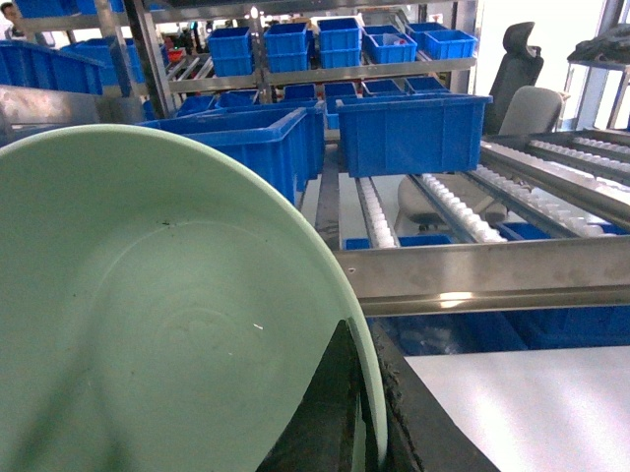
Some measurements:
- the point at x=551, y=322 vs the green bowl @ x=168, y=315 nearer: the green bowl @ x=168, y=315
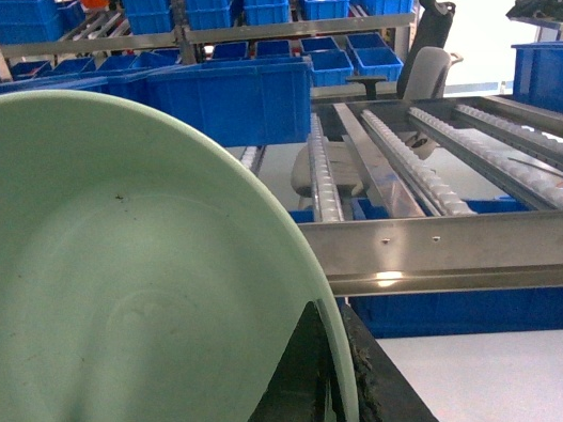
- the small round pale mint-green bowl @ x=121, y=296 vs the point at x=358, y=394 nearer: the point at x=358, y=394
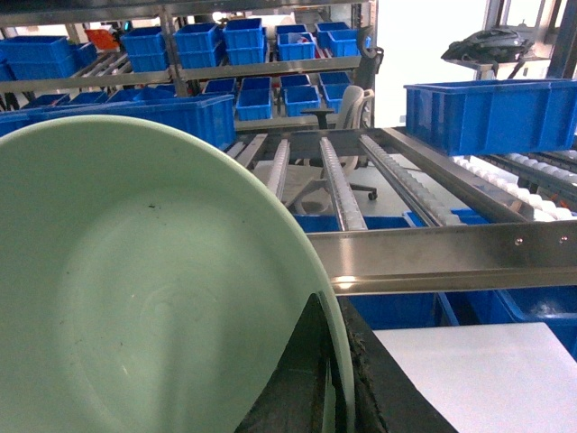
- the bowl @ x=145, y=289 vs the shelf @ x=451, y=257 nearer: the bowl
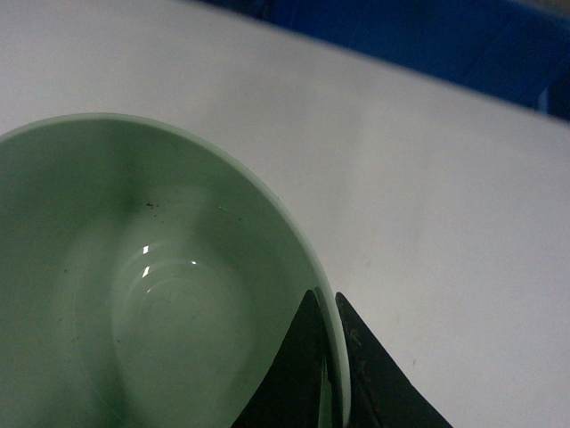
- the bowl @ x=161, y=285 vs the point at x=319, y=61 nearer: the bowl @ x=161, y=285
